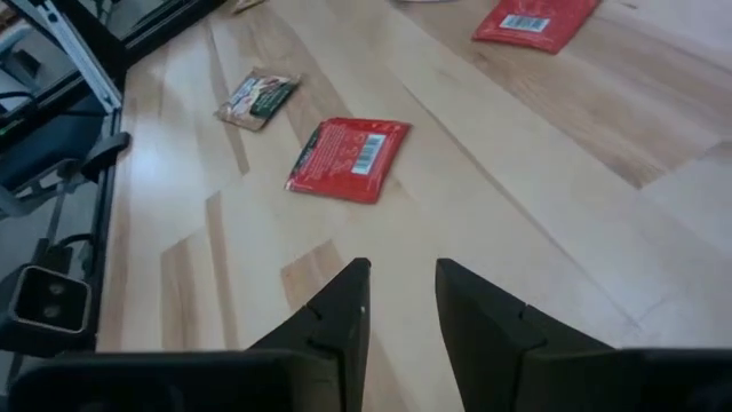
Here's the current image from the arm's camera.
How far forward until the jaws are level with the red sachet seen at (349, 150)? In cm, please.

15.0 centimetres.

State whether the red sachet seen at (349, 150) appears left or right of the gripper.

Left.

